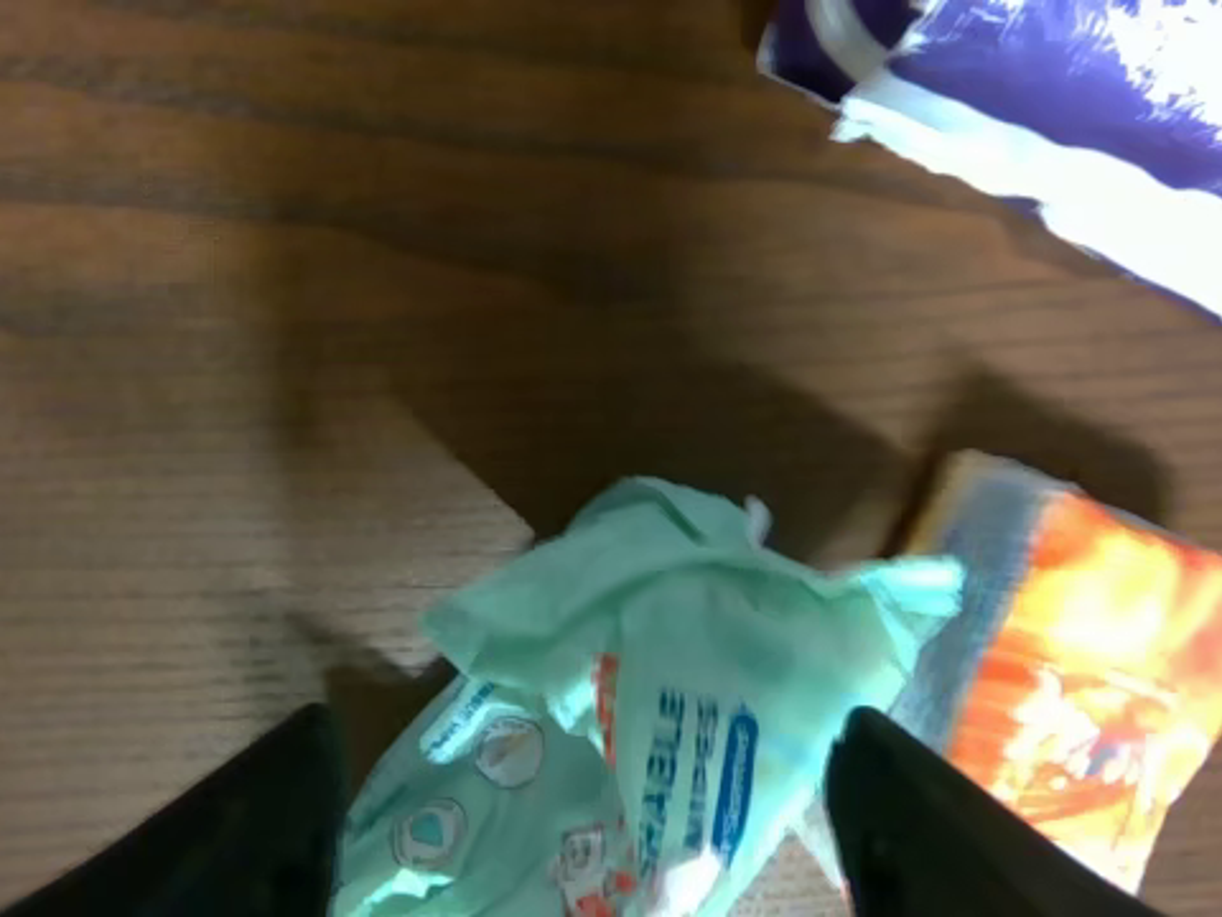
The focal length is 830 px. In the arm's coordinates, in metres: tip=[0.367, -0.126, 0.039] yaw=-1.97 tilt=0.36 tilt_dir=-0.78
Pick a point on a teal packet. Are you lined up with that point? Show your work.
Teal packet: at (673, 650)
Going straight down, the gripper lands at: (565, 719)
Gap right in the picture ≈ 0.014 m
Gap up in the picture ≈ 0.009 m
Picture right, in the arm's axes = (cos(yaw), sin(yaw)) = (cos(-1.97), sin(-1.97)) = (-0.389, -0.921)
Picture up, in the arm's axes = (-sin(yaw), cos(yaw)) = (0.921, -0.389)
Move = gap right × picture right + gap up × picture up = 0.014 × (-0.389, -0.921) + 0.009 × (0.921, -0.389) = (0.003, -0.016) m
New position = tip + move = (0.367, -0.126) + (0.003, -0.016) = (0.370, -0.142) m
Length of the move = √(0.003² + (-0.016)²) = 0.016 m
Lined up (within 0.02 m)? 0.016 < 0.02, so yes
